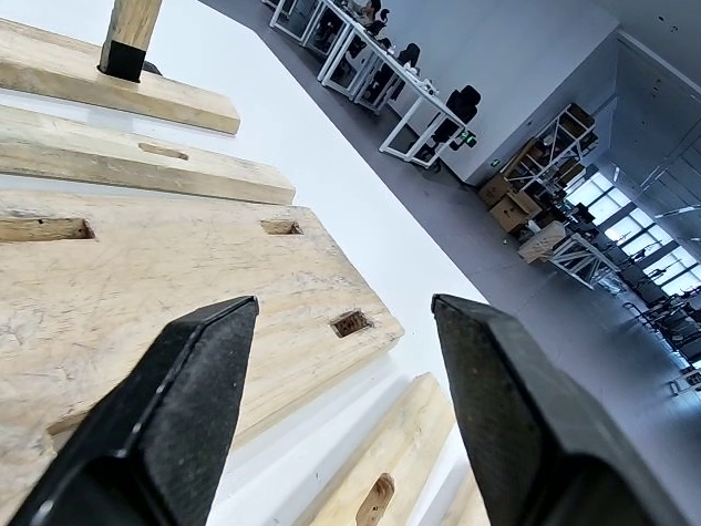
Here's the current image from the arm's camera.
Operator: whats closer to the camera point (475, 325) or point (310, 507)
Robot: Between point (475, 325) and point (310, 507), the one more in the foreground is point (475, 325).
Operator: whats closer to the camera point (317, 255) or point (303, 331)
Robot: Between point (317, 255) and point (303, 331), the one more in the foreground is point (303, 331).
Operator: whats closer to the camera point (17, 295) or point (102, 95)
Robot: Between point (17, 295) and point (102, 95), the one more in the foreground is point (17, 295).
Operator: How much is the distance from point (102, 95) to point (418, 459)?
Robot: distance from point (102, 95) to point (418, 459) is roughly 32.5 cm
